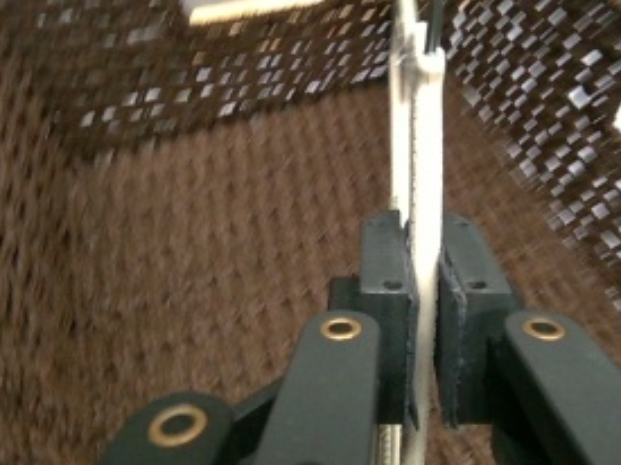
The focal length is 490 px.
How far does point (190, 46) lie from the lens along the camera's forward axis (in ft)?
0.889

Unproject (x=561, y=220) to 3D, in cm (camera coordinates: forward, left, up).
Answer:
(26.4, -14.2, 0.7)

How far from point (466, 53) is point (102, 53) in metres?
0.213

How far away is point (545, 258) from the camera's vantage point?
25.6 cm

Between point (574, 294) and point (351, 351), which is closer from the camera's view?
point (351, 351)

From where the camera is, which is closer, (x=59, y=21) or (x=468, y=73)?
(x=59, y=21)

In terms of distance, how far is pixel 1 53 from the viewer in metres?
0.224

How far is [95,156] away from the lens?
0.299m

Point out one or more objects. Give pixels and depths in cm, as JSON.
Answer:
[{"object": "basket", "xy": [111, 292], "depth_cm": 25.4}]

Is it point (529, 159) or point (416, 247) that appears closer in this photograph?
point (416, 247)

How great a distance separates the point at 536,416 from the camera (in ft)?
0.193

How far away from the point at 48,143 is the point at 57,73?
35mm

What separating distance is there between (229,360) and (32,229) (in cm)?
9.9

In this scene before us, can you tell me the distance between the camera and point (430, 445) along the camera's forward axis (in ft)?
0.685

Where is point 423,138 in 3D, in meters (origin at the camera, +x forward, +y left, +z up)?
(0.089, -0.021, 0.017)

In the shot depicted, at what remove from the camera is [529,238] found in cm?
26.4

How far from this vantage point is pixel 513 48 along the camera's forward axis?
26.5 centimetres

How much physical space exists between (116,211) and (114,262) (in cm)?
3.3
